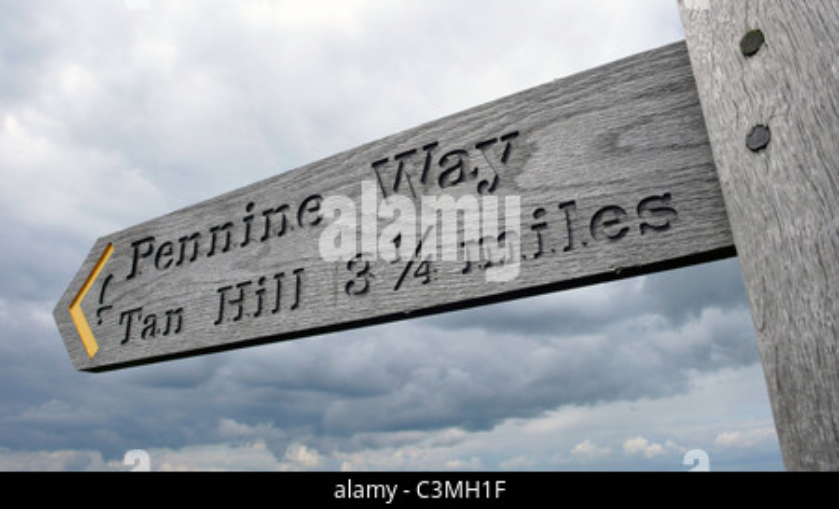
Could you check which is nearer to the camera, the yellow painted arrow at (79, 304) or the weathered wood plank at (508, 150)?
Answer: The weathered wood plank.
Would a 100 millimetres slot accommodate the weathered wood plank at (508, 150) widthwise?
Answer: No.
